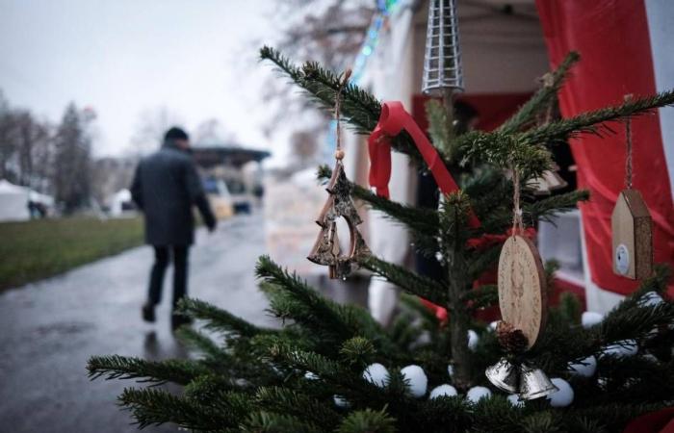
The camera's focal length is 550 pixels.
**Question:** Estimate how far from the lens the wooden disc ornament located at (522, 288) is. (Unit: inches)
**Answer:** Roughly 16.5 inches.

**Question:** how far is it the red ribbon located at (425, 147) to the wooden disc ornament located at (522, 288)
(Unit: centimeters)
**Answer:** Roughly 15.8 centimeters.

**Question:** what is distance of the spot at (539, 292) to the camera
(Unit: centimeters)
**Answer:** Roughly 39.8 centimeters.

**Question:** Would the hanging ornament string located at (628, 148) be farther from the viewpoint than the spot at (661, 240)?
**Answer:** No.

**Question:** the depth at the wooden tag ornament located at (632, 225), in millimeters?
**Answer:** Roughly 511 millimeters.

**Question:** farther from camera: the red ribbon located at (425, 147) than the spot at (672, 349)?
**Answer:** No.

